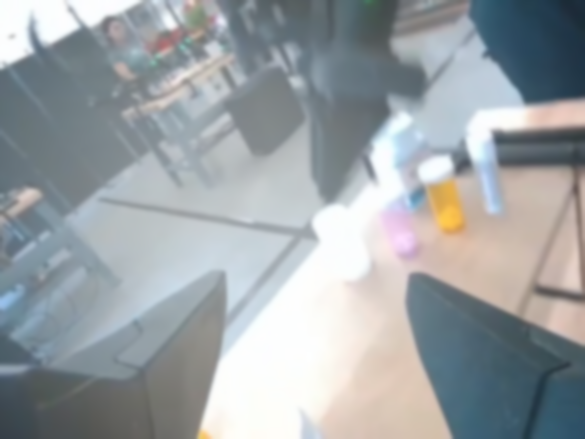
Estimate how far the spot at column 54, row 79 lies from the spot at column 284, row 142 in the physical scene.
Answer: roughly 2.25 meters
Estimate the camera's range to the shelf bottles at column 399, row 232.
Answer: roughly 0.36 meters
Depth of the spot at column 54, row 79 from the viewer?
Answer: roughly 3.66 meters
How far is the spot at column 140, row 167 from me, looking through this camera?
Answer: roughly 5.00 meters
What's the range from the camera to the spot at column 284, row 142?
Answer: roughly 3.57 meters
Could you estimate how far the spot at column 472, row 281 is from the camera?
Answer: roughly 0.28 meters
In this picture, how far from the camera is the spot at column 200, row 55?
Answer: roughly 3.43 meters
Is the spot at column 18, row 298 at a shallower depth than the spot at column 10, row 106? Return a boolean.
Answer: true
